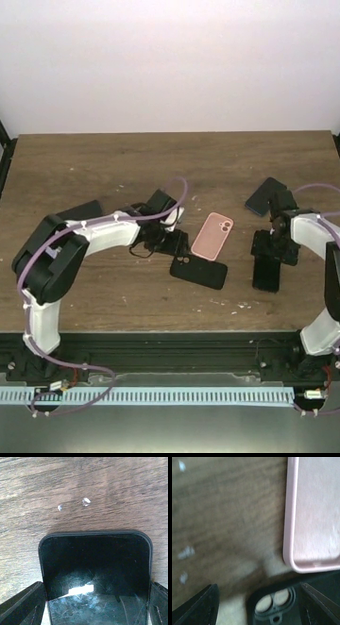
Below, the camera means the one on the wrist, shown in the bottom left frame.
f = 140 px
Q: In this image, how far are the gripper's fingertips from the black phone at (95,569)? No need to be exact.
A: 0.02 m, roughly.
